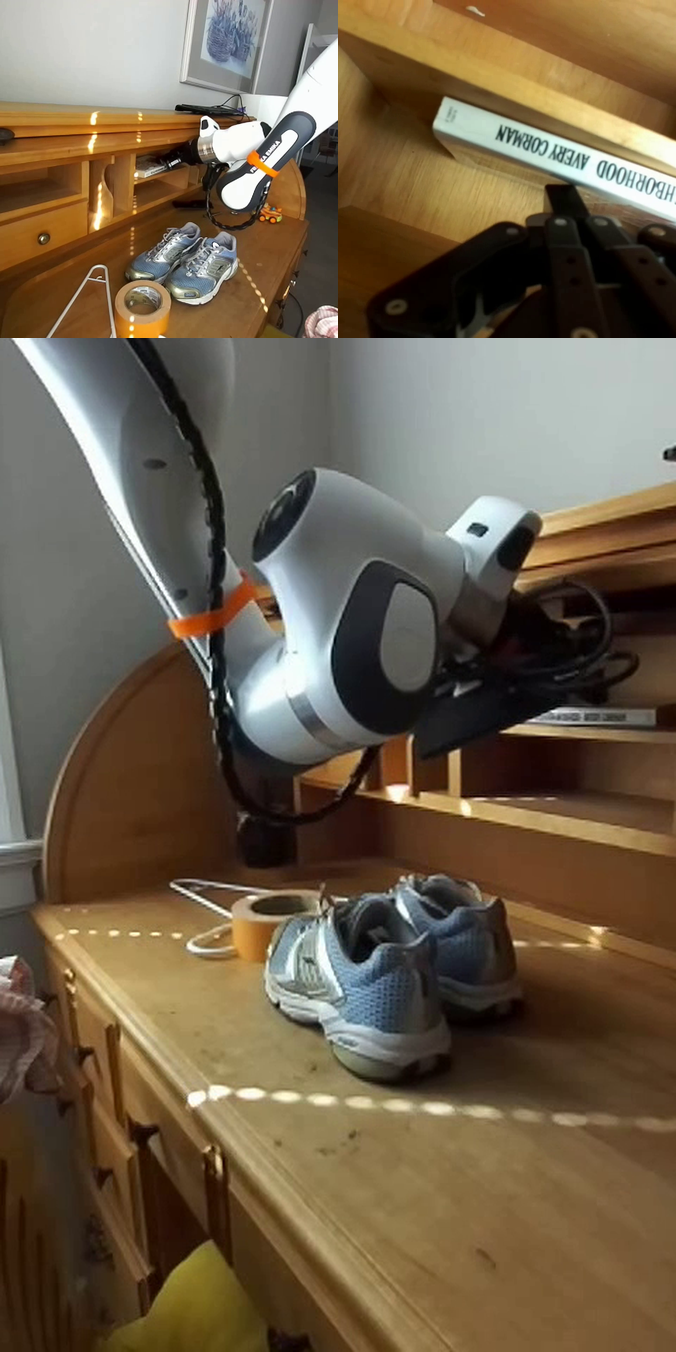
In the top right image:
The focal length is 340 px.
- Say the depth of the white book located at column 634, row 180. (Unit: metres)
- It's 0.144 m away.
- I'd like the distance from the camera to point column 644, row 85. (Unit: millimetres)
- Roughly 268 mm from the viewpoint.
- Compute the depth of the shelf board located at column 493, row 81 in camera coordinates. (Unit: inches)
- The camera is 4.7 in from the shelf board located at column 493, row 81.
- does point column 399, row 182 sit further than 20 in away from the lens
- No.
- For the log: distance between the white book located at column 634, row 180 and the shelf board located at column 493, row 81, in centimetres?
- The distance is about 7.1 cm.
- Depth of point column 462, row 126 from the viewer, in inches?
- That's 5.5 in.
